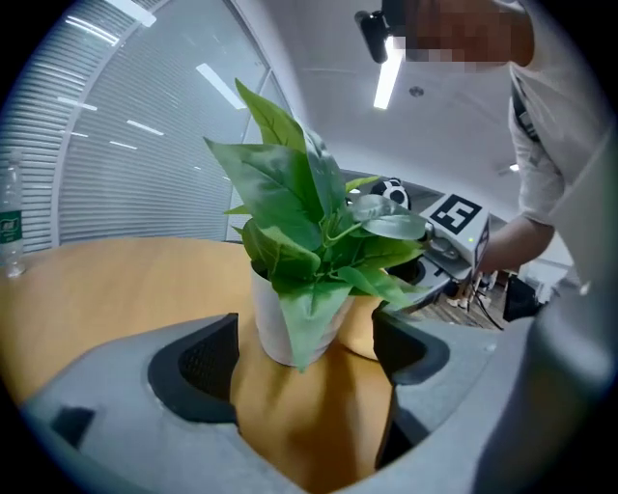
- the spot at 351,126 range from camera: 2.78 m
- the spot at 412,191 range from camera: 2.99 m
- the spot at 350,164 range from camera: 2.95 m
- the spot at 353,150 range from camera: 2.91 m
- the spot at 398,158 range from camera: 2.74 m
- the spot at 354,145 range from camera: 2.88 m
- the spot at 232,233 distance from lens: 1.22 m
